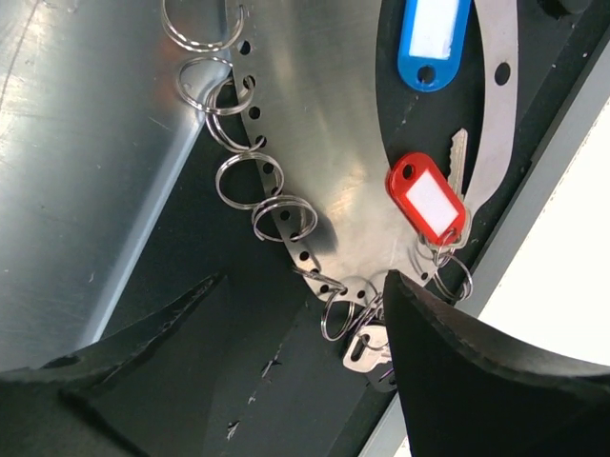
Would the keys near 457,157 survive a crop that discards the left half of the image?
Yes
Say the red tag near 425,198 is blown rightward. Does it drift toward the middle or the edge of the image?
The edge
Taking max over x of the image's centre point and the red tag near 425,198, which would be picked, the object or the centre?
The object
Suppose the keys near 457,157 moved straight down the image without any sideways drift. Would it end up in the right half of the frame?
Yes
